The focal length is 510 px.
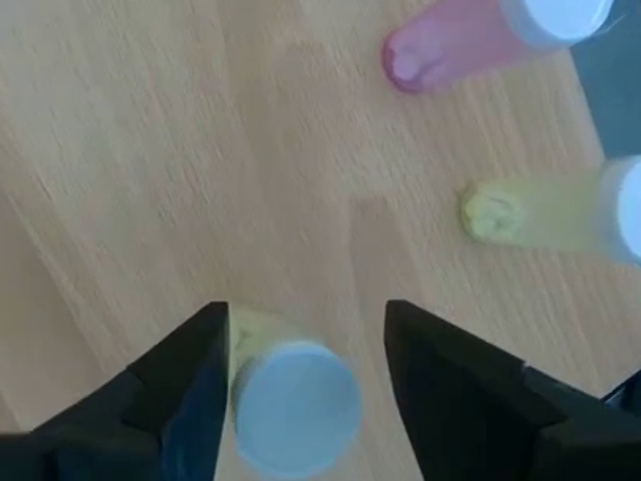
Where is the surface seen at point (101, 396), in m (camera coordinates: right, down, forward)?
(-0.029, 0.021, 0.065)

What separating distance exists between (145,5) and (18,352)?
12.5cm

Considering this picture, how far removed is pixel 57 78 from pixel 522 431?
136mm

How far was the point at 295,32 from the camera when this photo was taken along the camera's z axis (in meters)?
0.16

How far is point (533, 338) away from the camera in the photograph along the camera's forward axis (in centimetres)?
19.7

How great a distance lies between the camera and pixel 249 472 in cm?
16.0

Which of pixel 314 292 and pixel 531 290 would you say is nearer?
pixel 314 292

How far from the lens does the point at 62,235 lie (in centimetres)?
13.6

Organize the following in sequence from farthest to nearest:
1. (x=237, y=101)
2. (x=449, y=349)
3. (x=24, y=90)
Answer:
(x=237, y=101), (x=24, y=90), (x=449, y=349)

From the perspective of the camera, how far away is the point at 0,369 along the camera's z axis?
0.17 m

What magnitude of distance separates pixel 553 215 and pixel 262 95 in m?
0.09

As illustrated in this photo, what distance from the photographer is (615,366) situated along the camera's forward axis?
0.21 m

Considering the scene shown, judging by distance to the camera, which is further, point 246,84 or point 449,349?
point 246,84

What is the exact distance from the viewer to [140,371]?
7.3 centimetres

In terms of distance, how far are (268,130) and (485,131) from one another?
0.252 feet

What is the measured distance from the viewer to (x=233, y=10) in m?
0.15

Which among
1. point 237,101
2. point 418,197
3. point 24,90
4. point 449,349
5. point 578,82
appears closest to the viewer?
point 449,349

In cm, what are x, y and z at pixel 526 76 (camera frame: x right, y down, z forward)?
(7.1, -5.7, 18.8)

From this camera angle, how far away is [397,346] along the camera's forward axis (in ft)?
0.34

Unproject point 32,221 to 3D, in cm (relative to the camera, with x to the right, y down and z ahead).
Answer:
(-8.0, -0.5, 13.4)

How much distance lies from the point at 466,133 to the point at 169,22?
0.10 meters

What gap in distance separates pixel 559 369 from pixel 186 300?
0.14 m
